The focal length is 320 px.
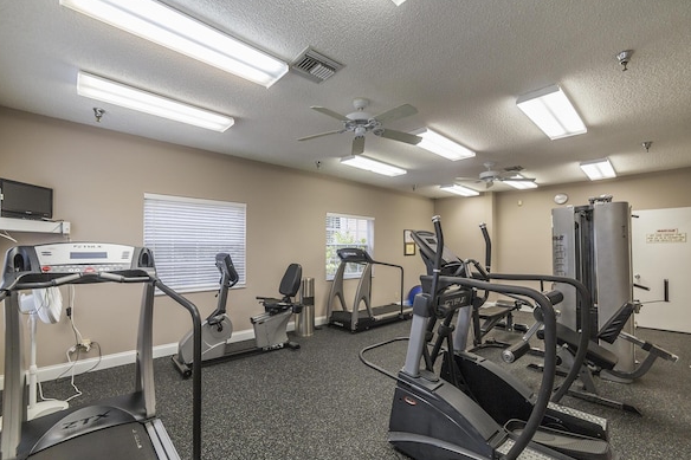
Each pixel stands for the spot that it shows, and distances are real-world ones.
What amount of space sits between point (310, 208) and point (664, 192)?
6070 mm

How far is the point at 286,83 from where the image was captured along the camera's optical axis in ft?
8.69

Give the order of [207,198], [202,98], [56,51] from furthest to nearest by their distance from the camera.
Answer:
1. [207,198]
2. [202,98]
3. [56,51]

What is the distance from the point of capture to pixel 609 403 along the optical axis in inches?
113

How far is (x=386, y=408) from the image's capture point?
277cm

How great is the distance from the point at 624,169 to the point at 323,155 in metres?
5.03

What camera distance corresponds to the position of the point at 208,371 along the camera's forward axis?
3517 millimetres

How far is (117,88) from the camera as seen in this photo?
2.64 meters

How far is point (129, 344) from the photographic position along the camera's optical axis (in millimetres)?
3705

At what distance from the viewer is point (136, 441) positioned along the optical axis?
6.16 feet

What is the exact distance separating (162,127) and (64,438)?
2983mm

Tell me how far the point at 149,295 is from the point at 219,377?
152 cm

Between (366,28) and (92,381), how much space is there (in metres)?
4.04

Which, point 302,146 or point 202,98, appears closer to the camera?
point 202,98

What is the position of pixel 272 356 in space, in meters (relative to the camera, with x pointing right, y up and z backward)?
(-0.93, -1.61, -4.06)

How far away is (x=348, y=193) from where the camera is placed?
645 cm

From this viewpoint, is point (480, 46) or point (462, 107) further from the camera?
point (462, 107)

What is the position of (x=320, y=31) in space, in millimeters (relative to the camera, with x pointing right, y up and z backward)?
(-162, 1240, -2031)

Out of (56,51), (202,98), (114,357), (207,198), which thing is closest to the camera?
(56,51)

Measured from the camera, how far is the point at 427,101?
2983mm

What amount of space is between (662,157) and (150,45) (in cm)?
648

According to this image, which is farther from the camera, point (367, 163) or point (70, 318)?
point (367, 163)

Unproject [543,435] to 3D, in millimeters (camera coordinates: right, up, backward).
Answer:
(1292, -1347, -2119)
